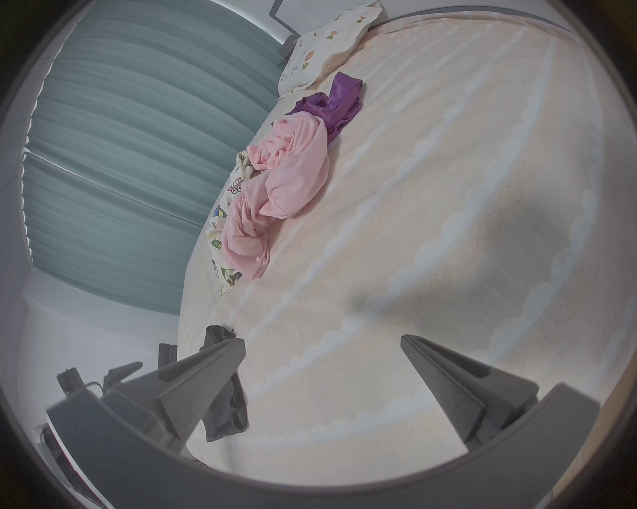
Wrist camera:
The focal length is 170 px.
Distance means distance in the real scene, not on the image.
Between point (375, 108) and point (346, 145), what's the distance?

Approximately 78mm

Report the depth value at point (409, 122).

Approximately 155mm

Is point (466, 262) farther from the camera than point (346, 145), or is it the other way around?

Point (346, 145)

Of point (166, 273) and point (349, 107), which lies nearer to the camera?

Point (349, 107)

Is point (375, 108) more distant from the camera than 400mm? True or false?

False

